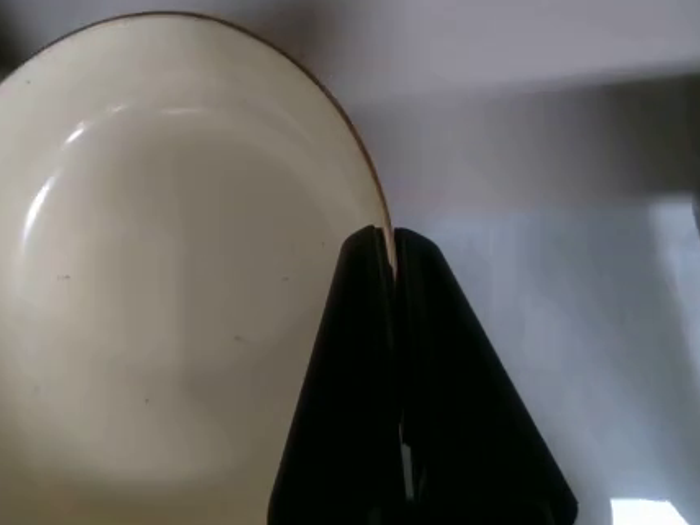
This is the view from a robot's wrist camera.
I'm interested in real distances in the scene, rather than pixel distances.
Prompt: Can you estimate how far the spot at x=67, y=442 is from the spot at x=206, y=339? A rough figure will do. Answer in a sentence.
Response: Between the spot at x=206, y=339 and the spot at x=67, y=442, the distance is 0.05 meters.

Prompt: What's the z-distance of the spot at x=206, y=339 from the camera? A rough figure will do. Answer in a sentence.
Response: From the lens, the spot at x=206, y=339 is about 0.16 meters away.

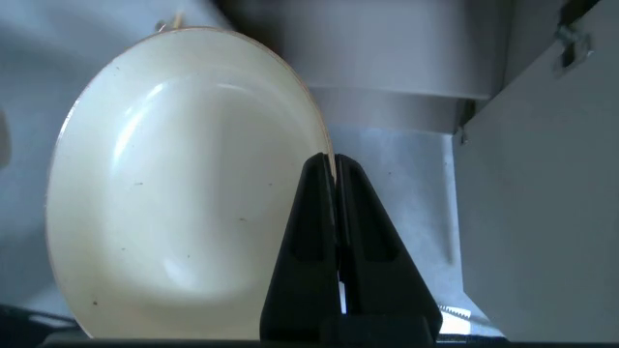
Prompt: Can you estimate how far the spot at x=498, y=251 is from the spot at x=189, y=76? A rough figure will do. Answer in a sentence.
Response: Between the spot at x=189, y=76 and the spot at x=498, y=251, the distance is 0.52 meters.

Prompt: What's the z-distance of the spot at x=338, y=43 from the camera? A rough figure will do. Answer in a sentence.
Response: From the lens, the spot at x=338, y=43 is about 0.59 meters away.

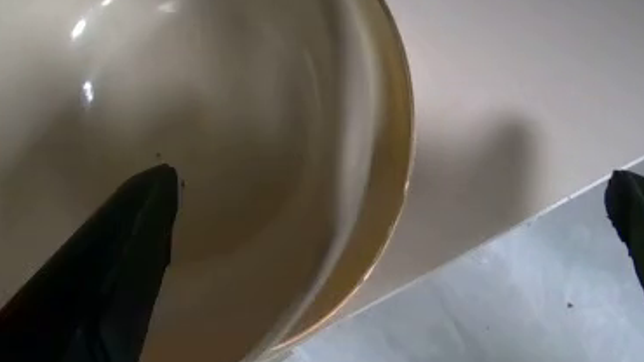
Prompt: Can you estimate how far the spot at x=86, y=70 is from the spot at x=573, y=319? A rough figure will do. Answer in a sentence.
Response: Between the spot at x=573, y=319 and the spot at x=86, y=70, the distance is 0.50 meters.

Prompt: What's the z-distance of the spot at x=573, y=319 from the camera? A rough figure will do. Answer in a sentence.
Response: From the lens, the spot at x=573, y=319 is about 0.53 meters away.

